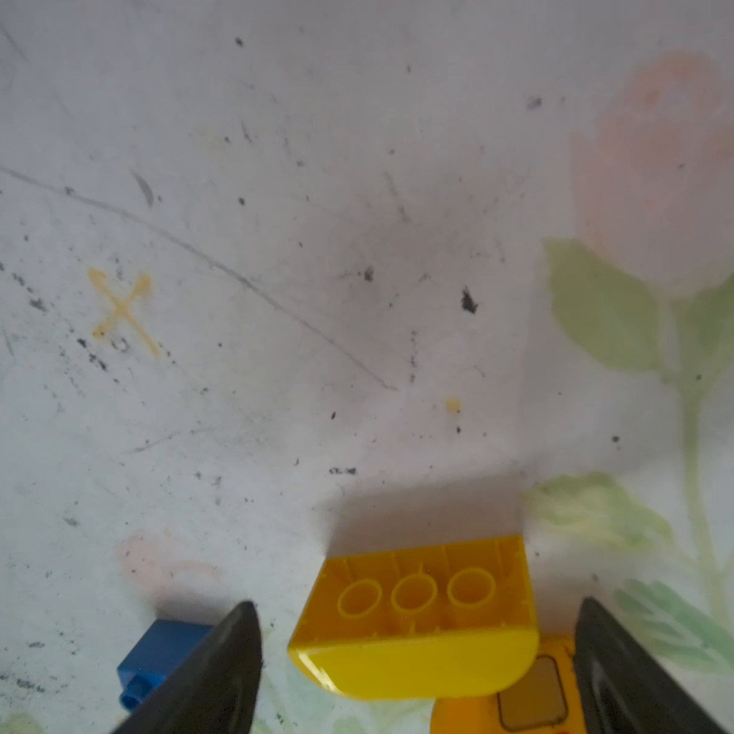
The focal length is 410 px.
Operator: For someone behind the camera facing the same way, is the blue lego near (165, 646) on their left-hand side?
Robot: Yes.
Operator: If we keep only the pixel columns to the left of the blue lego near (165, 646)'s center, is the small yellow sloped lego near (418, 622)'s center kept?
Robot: No.
